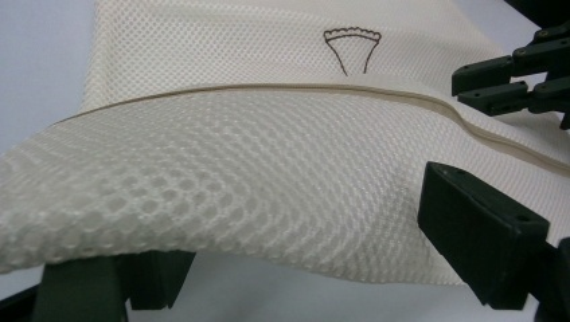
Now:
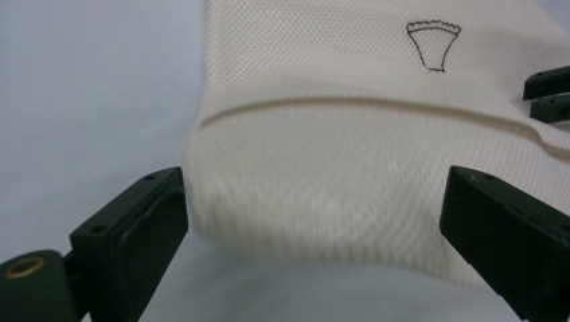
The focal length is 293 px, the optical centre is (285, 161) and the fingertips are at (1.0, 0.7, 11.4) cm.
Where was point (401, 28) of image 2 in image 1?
[317, 37]
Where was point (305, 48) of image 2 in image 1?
[211, 62]
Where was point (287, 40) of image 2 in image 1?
[189, 54]
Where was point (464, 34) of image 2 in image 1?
[385, 40]
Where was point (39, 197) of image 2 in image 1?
out of view
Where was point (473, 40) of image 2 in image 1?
[395, 47]
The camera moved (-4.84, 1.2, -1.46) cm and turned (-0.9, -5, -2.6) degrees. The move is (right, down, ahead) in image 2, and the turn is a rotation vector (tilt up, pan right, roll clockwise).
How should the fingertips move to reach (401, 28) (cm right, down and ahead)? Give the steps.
Match in image 1: (317, 37)
Lens distortion: small
Corrected for the turn = (317, 37) rotated by (0.9, 5, 2.6) degrees = (349, 32)
Shift in x = 349 - 401 = -52 px
Pixels from centre = 349 - 285 = 64 px
Depth = (focal length * move right - pixels from centre * move ahead) / shift = (293 * (-4.84) - 64 * (-1.46)) / (-52) = (-1418.12 - (-93.44)) / (-52) = -1324.68 / (-52) = 25.5 cm
Right of the camera = (x - centre x) * depth / focal length = (401 - 285) * 25.5 / 293 = 10.1 cm
Down from the camera = (y - centre y) * depth / focal length = (28 - 161) * 25.5 / 293 = -11.6 cm
From the fingertips = (right, down, depth) - fingertips = (10.1, -11.6, 25.5) - (1.0, 0.7, 11.4) = (9.1, -12.3, 14.1) cm
Between the fingers? no
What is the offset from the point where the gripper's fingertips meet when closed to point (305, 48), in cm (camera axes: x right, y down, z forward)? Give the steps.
Match in image 1: (211, 62)
Lens distortion: small
Corrected for the turn = (211, 62) rotated by (0.9, 5, 2.6) degrees = (242, 56)
Shift in x = 242 - 305 = -63 px
Pixels from centre = 242 - 285 = -43 px
Depth = (focal length * move right - pixels from centre * move ahead) / shift = (293 * (-4.84) - (-43) * (-1.46)) / (-63) = (-1418.12 - 62.78) / (-63) = -1480.9 / (-63) = 23.5 cm
Right of the camera = (x - centre x) * depth / focal length = (305 - 285) * 23.5 / 293 = 1.6 cm
Down from the camera = (y - centre y) * depth / focal length = (48 - 161) * 23.5 / 293 = -9.1 cm
From the fingertips = (right, down, depth) - fingertips = (1.6, -9.1, 23.5) - (1.0, 0.7, 11.4) = (0.6, -9.8, 12.1) cm
Between the fingers? no
